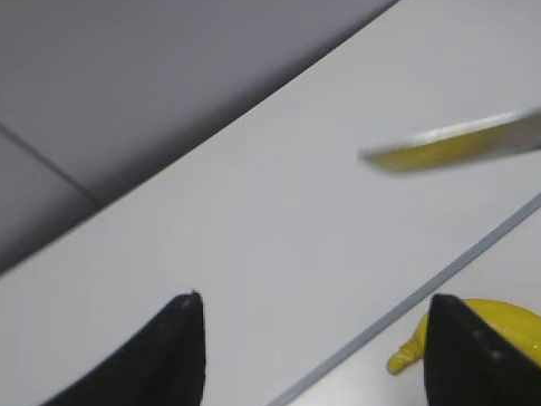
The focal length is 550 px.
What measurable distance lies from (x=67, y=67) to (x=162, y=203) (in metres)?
0.135

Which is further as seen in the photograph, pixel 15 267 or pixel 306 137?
pixel 15 267

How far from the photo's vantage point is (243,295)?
41.5 cm

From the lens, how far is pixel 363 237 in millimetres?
406

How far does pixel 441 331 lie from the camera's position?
0.102 metres

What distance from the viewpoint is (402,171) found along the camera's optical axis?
0.418 meters

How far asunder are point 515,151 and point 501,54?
8.9 centimetres

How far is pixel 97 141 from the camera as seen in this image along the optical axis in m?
0.451

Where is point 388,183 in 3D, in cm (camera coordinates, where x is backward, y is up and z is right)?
(-41.7, 1.5, 9.1)

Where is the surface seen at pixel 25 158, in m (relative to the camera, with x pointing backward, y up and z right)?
(-0.424, 0.033, -0.183)

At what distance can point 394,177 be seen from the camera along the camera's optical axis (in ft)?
1.369

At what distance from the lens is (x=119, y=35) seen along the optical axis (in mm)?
387

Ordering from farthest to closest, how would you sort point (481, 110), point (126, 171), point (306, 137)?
point (126, 171)
point (306, 137)
point (481, 110)

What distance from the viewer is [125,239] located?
465 millimetres

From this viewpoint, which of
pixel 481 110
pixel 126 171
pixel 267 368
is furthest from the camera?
pixel 126 171

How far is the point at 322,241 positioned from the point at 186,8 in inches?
7.83

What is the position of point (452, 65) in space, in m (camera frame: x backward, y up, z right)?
(-0.441, 0.113, 0.149)

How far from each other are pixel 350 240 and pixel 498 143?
133 mm

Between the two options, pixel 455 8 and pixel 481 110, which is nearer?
pixel 481 110

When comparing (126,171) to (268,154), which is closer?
(268,154)

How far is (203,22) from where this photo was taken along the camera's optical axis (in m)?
0.420

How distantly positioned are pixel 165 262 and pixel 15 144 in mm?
140
